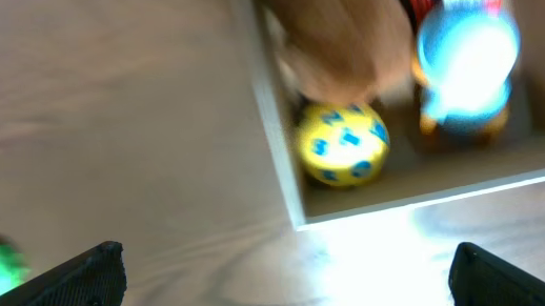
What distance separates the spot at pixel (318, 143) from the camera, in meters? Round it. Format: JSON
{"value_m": 0.23}
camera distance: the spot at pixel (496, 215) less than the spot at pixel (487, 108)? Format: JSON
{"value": false}
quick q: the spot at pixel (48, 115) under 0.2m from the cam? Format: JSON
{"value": false}
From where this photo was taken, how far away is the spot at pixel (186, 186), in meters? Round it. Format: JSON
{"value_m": 0.32}
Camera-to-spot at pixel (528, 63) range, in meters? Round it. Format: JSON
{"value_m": 0.25}
